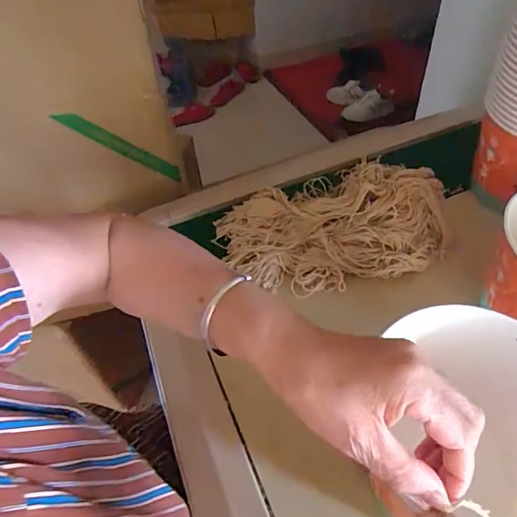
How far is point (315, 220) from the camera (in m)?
0.54
